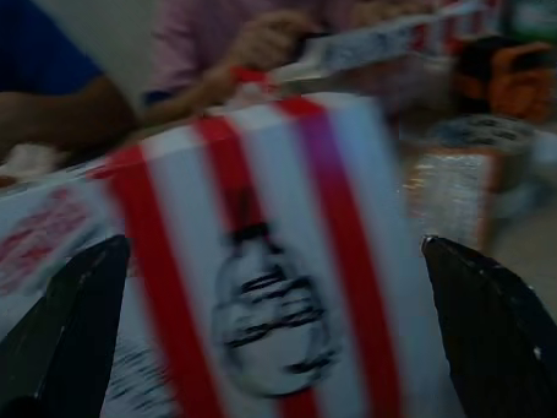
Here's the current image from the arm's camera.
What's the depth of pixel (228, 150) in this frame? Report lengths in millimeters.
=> about 168 mm
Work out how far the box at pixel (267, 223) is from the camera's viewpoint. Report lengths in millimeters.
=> about 170 mm
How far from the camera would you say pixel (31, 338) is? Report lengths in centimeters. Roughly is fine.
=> about 7 cm
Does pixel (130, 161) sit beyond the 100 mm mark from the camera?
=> yes
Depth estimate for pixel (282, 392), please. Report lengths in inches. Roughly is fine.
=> about 7 in
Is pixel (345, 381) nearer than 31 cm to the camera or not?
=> yes
